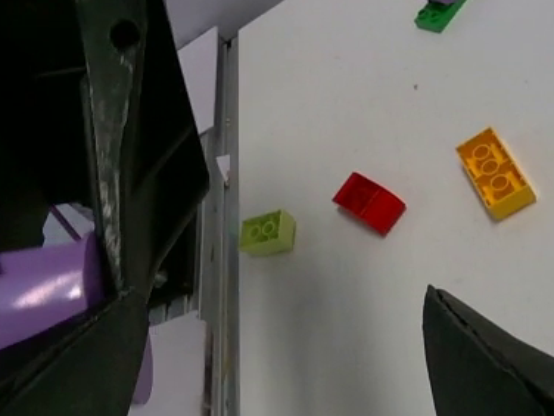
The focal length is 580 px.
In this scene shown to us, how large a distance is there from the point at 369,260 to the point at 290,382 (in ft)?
0.382

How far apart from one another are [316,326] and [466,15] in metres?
0.315

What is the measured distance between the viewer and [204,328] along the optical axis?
1.782 feet

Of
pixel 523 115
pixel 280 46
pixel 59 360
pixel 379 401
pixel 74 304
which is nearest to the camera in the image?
pixel 59 360

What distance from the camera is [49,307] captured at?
13.9 cm

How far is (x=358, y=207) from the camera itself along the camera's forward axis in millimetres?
477

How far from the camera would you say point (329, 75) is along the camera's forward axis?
24.06 inches

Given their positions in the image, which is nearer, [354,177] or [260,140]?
[354,177]

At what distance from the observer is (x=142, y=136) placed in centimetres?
18.2

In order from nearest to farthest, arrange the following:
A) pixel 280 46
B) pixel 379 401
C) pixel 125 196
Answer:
1. pixel 125 196
2. pixel 379 401
3. pixel 280 46

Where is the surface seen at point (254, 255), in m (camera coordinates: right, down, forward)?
(-0.021, 0.046, 0.550)

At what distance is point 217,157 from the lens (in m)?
0.657

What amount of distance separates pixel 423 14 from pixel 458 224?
23.3cm

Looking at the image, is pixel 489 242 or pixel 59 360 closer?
pixel 59 360

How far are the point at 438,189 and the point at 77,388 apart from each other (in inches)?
15.36

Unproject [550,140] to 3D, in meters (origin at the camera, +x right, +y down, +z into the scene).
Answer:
(0.201, -0.049, 0.415)

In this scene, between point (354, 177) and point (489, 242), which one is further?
point (354, 177)

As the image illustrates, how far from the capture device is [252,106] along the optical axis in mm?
671

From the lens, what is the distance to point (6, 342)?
0.139 metres

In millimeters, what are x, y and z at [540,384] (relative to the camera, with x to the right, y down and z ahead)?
(39, 26, 83)

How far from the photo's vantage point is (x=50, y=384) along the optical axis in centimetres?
9.6

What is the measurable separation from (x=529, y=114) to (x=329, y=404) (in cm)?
26.9
